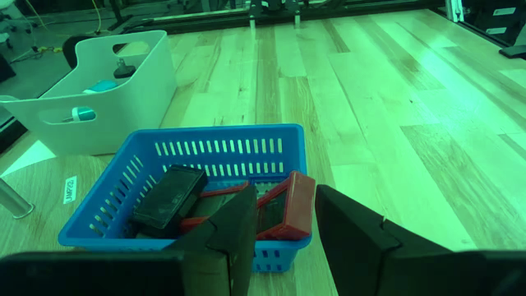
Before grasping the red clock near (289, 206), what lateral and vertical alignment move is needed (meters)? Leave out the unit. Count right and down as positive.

0.003, 0.022

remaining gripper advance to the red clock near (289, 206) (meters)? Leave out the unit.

0.028

